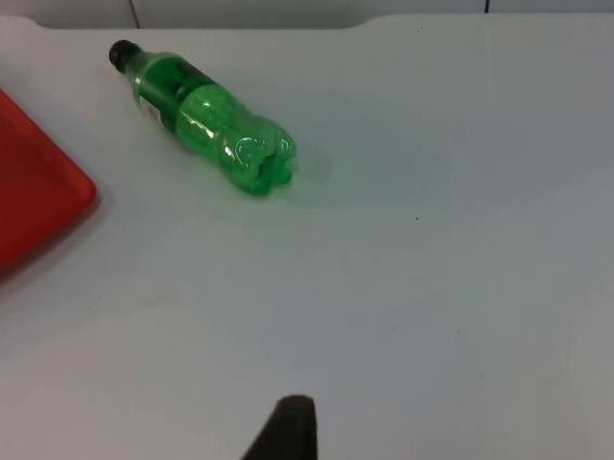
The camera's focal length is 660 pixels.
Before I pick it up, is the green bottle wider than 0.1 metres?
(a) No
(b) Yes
a
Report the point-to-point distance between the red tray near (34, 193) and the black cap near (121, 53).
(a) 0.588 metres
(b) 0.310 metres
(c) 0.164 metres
c
